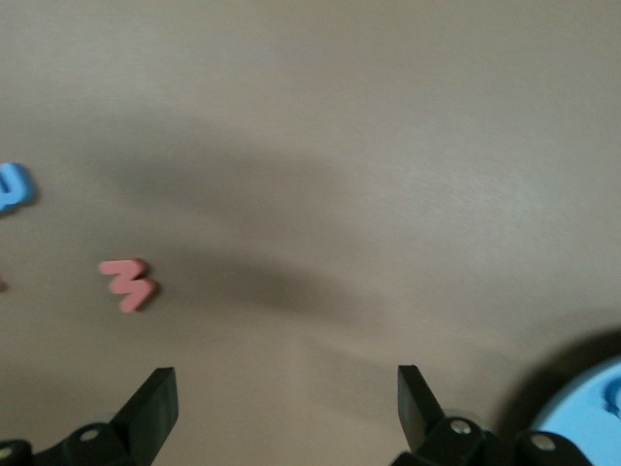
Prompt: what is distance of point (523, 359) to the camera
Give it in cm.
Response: Roughly 23.8 centimetres.

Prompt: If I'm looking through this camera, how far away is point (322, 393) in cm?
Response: Roughly 24.8 centimetres.

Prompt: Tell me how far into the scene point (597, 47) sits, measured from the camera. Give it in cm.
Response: Roughly 21.0 centimetres.

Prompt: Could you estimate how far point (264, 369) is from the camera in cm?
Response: Roughly 24.7 centimetres.

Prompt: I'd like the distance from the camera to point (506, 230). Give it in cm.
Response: Roughly 22.7 centimetres.

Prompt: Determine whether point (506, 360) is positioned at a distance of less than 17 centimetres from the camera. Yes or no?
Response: No.

